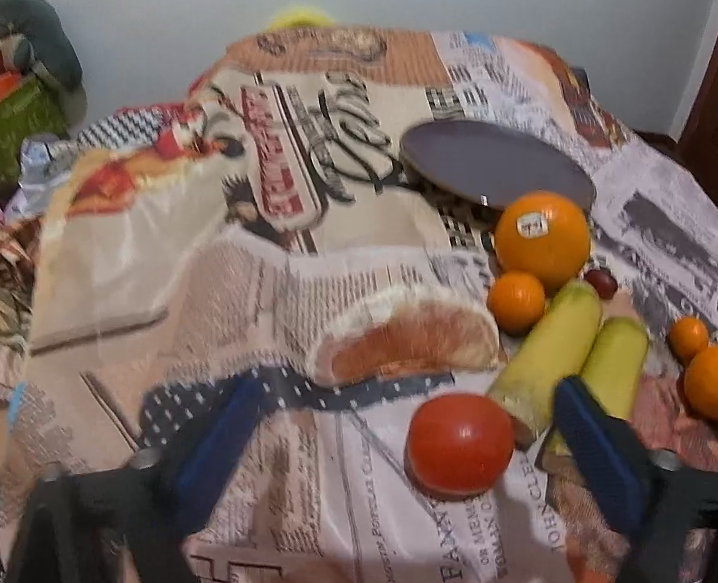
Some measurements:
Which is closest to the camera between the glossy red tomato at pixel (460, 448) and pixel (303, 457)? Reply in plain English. Checking the glossy red tomato at pixel (460, 448) against pixel (303, 457), the one with less depth is the glossy red tomato at pixel (460, 448).
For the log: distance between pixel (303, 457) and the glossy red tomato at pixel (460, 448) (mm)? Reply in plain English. A straight line from pixel (303, 457) to the glossy red tomato at pixel (460, 448) would be 69 mm long.
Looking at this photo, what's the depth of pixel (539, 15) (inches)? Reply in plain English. The distance from the camera to pixel (539, 15) is 43.9 in.
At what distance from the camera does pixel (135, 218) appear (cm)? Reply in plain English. Pixel (135, 218) lies at roughly 26.2 cm from the camera.
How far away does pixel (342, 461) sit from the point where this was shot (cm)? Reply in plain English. Pixel (342, 461) appears at a camera distance of 16.9 cm.
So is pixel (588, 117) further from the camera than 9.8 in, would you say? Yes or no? Yes.
